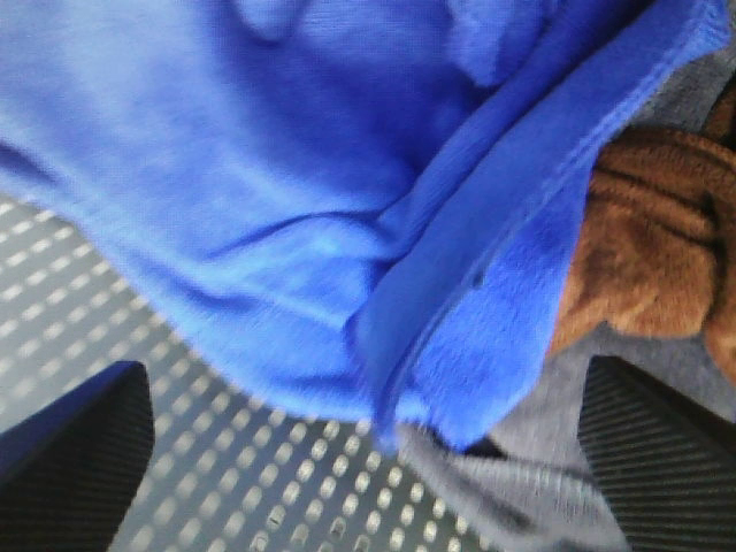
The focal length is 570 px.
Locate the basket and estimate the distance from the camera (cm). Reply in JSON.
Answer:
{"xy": [230, 459], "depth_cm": 20.3}

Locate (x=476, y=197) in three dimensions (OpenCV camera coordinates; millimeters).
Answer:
(25, -12, 127)

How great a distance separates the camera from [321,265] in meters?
0.198

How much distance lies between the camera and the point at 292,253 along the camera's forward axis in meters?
0.195

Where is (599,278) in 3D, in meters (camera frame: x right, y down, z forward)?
(0.066, 0.008, 0.162)

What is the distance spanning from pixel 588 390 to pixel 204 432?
0.140 meters

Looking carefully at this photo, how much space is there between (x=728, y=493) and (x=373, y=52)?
0.136 meters

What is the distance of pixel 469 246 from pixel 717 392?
10.5 cm

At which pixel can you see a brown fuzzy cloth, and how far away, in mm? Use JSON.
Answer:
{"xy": [656, 230], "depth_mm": 162}

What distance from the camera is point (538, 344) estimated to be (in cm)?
16.5

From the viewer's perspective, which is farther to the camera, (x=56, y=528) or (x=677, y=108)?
(x=677, y=108)

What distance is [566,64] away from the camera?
12.7 centimetres

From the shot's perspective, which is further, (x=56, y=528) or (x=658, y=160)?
(x=658, y=160)

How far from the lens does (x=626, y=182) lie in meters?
0.163

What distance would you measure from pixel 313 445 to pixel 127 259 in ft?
0.323

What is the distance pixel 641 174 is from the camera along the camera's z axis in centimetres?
16.2

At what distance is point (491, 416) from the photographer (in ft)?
0.577

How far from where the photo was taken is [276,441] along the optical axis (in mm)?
214

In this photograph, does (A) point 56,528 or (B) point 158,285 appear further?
(B) point 158,285

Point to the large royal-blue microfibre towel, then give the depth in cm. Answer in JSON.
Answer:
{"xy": [289, 174], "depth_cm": 17.6}

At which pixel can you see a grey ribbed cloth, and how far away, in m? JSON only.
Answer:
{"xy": [518, 484], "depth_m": 0.193}
